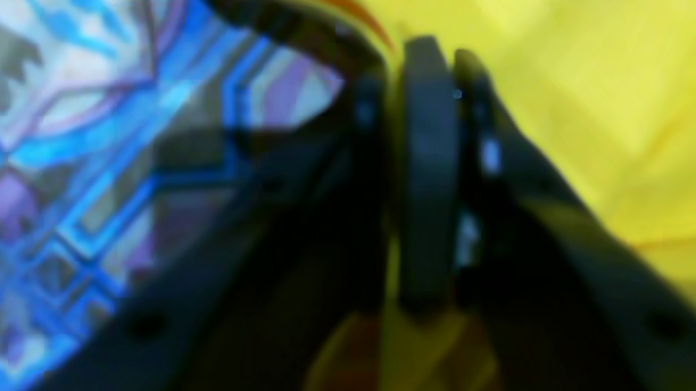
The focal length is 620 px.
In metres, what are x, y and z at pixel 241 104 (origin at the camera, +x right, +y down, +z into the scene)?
(-0.022, -0.020, 0.136)

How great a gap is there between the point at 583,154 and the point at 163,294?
0.281 ft

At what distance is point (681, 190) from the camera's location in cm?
12.3

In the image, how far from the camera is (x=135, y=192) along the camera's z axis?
14.3cm

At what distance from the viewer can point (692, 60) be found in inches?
4.62

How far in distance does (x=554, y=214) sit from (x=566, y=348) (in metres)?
0.017

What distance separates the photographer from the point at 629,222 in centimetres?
12.4

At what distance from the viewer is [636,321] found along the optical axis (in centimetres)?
6.3

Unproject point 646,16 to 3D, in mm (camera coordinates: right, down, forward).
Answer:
(60, -36, 116)

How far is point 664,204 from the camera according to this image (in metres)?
0.124

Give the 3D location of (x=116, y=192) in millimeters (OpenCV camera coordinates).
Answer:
(-50, -1, 143)

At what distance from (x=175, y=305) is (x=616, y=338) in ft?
0.153

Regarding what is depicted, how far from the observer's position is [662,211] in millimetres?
124

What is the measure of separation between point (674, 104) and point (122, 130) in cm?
11.7

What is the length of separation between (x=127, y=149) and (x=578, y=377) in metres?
0.106

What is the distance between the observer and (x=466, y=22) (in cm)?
11.7

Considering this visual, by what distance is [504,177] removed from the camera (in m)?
0.088
